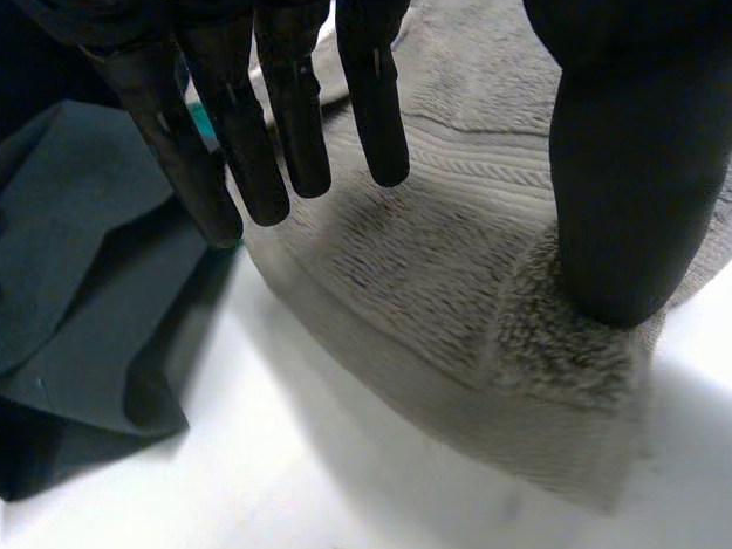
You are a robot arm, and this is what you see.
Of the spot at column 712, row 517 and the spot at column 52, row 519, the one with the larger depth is the spot at column 52, row 519.
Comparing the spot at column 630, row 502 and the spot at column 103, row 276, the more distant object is the spot at column 103, row 276.
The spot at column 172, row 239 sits 18.6 cm from the camera.
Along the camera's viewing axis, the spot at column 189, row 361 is 18.3 cm out.
